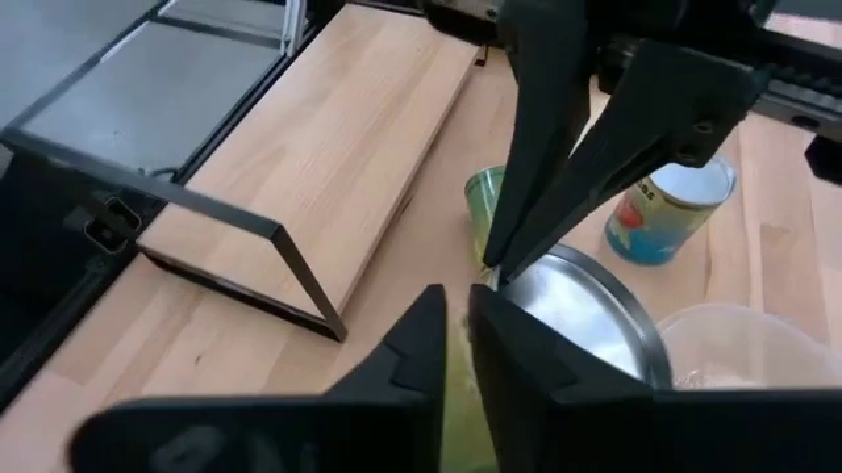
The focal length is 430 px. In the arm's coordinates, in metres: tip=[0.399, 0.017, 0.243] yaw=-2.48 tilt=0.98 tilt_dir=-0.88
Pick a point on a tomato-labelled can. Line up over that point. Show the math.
Tomato-labelled can: at (667, 204)
Going straight down, the gripper lands at: (446, 456)
Gap right in the picture ≈ 0.172 m
Gap up in the picture ≈ 0.159 m
Picture right, in the arm's axes = (cos(yaw), sin(yaw)) = (cos(-2.48), sin(-2.48)) = (-0.789, -0.614)
Picture up, in the arm's axes = (-sin(yaw), cos(yaw)) = (0.614, -0.789)
Move = gap right × picture right + gap up × picture up = 0.172 × (-0.789, -0.614) + 0.159 × (0.614, -0.789) = (-0.038, -0.231) m
Goal = tip + move = (0.399, 0.017) + (-0.038, -0.231) = (0.361, -0.214) m
Length of the move = √((-0.038)² + (-0.231)²) = 0.234 m
Already lined up (within 0.02 m)? 0.234 ≥ 0.02, so no
